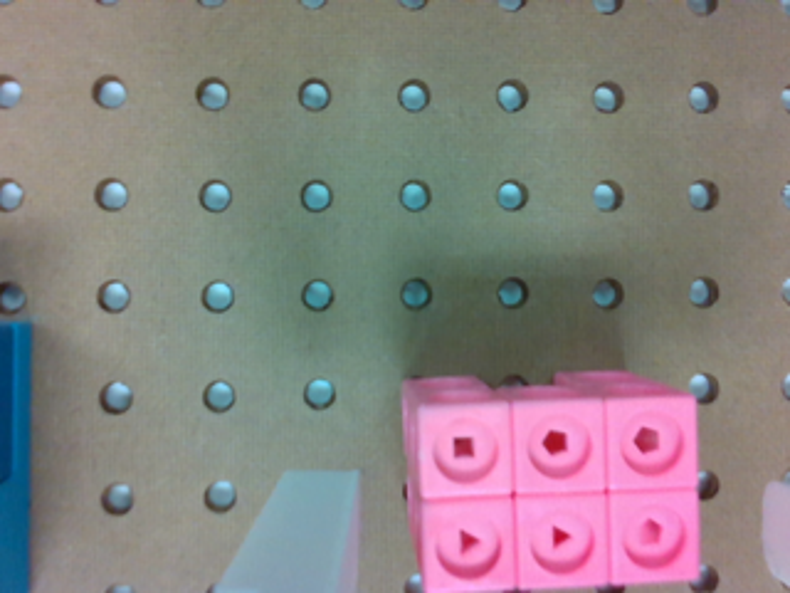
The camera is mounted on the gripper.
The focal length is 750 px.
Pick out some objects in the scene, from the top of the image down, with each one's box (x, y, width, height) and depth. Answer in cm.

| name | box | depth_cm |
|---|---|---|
| blue plastic block | [0, 324, 32, 269] | 18.2 |
| pink plastic block | [553, 371, 128, 27] | 18.1 |
| pink plastic block | [402, 376, 89, 79] | 18.2 |
| pink plastic block | [402, 381, 112, 118] | 16.2 |
| pink plastic block | [506, 385, 99, 109] | 16.4 |
| pink plastic block | [605, 393, 94, 99] | 16.4 |
| pink plastic block | [407, 484, 15, 65] | 18.4 |
| pink plastic block | [610, 489, 89, 97] | 16.5 |
| pink plastic block | [516, 494, 94, 97] | 16.2 |
| pink plastic block | [415, 497, 101, 96] | 16.1 |

